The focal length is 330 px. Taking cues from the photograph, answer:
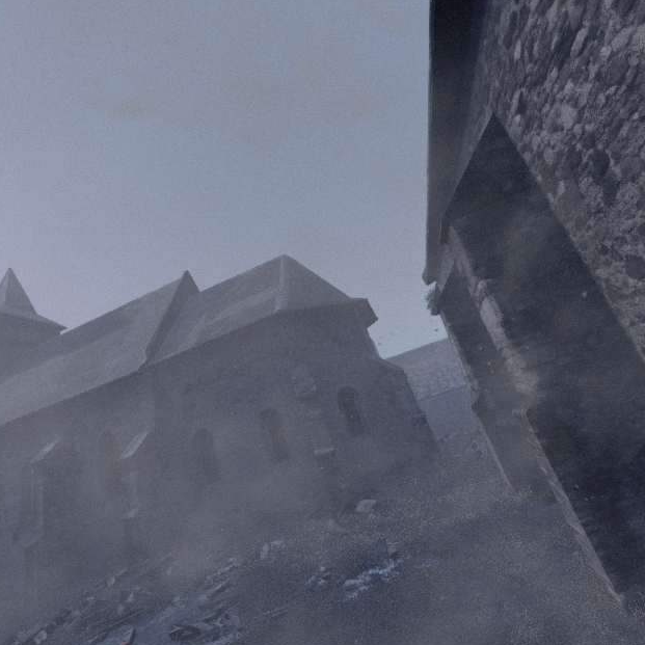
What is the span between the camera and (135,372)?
13.2 meters

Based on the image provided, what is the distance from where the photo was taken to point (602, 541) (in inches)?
128

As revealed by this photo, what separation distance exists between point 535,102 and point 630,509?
425 centimetres

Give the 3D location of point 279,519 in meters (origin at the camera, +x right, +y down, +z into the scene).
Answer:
(-1.44, 6.66, 11.12)

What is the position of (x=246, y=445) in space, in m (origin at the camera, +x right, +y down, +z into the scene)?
(-2.77, 4.47, 12.03)

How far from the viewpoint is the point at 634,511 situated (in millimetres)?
3229

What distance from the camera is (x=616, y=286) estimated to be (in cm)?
343

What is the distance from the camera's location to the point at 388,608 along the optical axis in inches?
178

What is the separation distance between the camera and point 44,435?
1427 cm

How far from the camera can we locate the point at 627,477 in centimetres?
330

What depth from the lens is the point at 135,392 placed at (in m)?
13.5

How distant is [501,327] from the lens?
3.91 m

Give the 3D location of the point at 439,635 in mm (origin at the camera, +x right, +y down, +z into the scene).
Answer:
(1293, 3454, 3634)

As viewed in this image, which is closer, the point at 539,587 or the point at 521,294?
the point at 521,294

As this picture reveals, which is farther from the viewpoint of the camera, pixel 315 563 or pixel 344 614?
pixel 315 563

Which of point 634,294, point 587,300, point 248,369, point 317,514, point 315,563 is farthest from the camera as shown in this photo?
point 248,369

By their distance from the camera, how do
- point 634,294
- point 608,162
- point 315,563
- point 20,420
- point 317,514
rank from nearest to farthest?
point 608,162, point 634,294, point 315,563, point 317,514, point 20,420

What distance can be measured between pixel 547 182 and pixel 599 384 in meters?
2.34

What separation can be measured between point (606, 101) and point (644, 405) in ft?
9.50

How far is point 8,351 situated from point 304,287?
20.2 m

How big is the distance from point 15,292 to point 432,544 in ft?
98.4

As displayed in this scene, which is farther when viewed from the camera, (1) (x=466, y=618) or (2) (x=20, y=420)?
(2) (x=20, y=420)

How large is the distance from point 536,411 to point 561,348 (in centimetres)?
76
